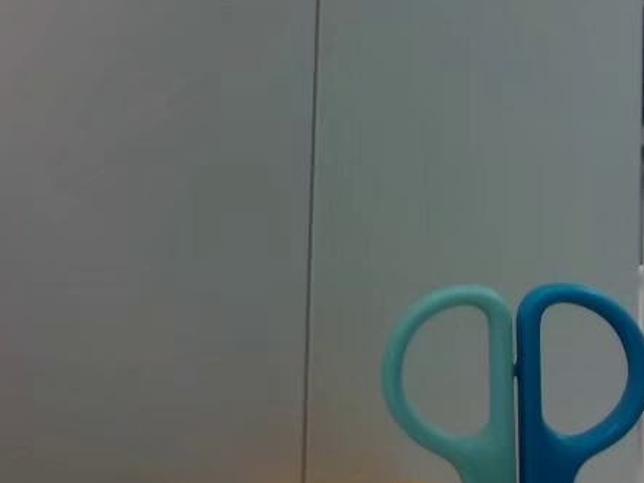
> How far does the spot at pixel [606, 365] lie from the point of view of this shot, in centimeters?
74.4 centimeters.
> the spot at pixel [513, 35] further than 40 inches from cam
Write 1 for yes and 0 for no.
0
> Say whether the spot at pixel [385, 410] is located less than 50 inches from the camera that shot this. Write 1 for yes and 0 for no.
1
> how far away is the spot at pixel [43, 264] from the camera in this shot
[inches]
15.3 inches.
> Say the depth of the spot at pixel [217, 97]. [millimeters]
458 millimeters.
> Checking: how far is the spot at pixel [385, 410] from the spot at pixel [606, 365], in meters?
0.277 meters.
